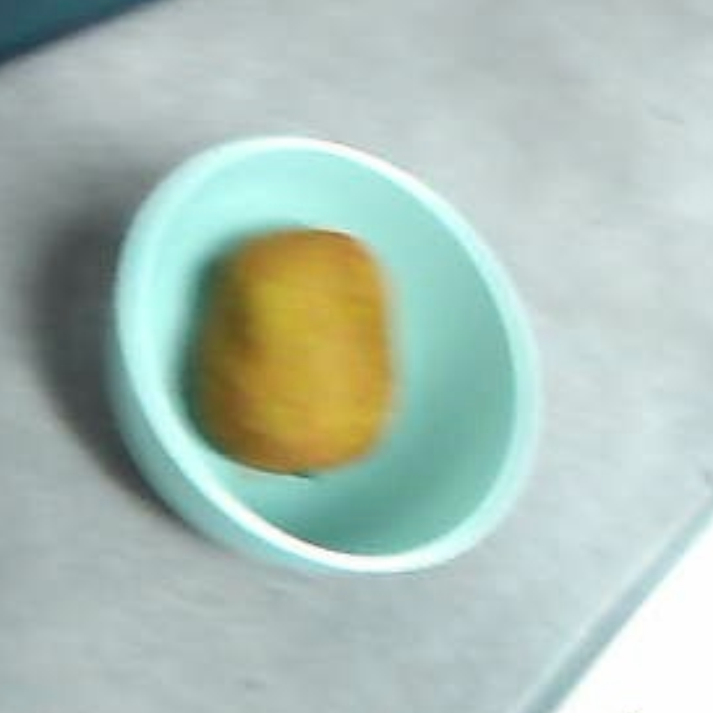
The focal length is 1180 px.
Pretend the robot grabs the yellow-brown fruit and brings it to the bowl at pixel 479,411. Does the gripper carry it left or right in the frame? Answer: right
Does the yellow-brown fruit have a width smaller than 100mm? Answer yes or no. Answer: yes
